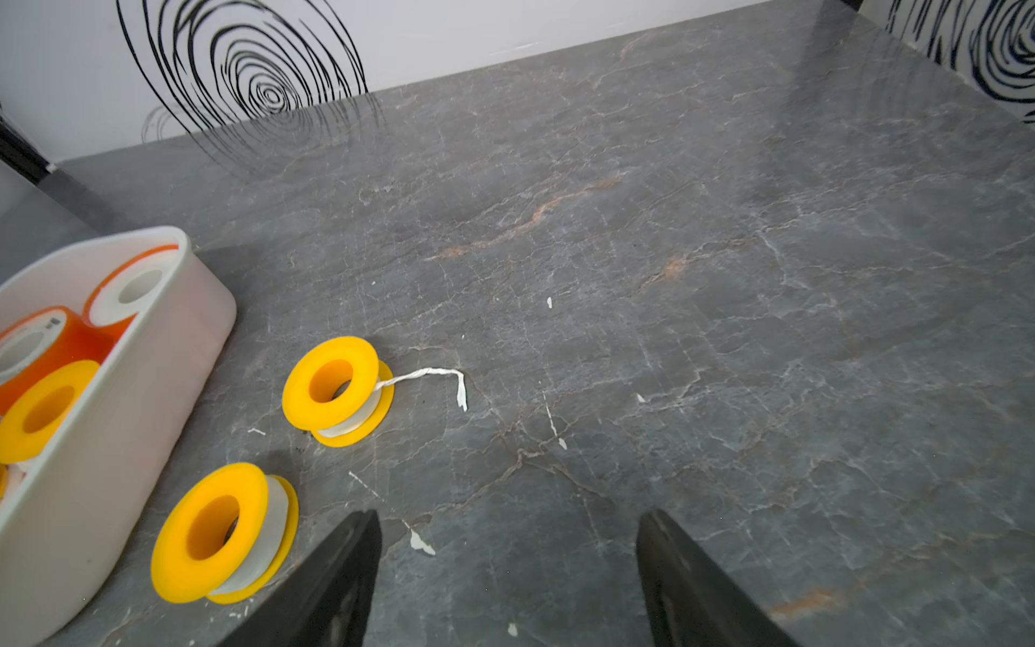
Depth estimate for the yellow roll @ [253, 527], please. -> about 17.3 cm
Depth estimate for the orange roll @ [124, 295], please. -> about 25.7 cm
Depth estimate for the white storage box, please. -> about 18.2 cm
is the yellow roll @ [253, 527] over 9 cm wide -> no
